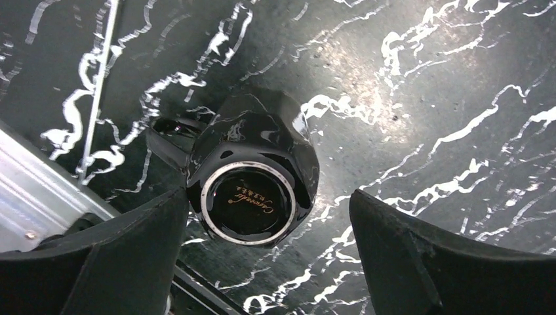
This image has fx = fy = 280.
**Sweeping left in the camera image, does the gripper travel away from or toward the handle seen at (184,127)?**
toward

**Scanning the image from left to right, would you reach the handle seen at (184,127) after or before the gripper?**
before

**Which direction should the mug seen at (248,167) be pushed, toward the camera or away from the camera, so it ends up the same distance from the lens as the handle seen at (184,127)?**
away from the camera

